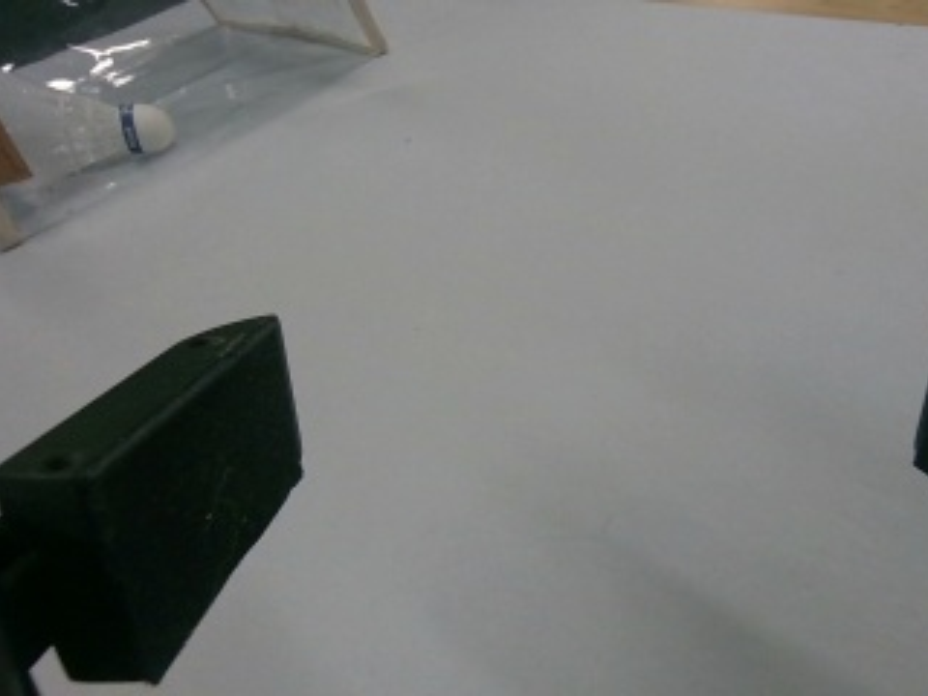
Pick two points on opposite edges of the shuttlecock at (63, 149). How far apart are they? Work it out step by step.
Physical size ≈ 4.5 cm
Edge pixels: (57, 179), (76, 97)
Apparent size = √((76 - 57)² + (179 - 97)²) = 84 px
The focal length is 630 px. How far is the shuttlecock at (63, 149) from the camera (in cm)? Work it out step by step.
Distance = focal length × physical size / apparent size = 630 × 4.5 / 84 = 33.8 cm
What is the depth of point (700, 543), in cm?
15.4
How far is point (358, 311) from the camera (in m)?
0.238
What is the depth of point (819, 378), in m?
0.184
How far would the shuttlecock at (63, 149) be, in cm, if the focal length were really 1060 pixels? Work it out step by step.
Distance = focal length × physical size / apparent size = 1060 × 4.5 / 84 = 56.8 cm
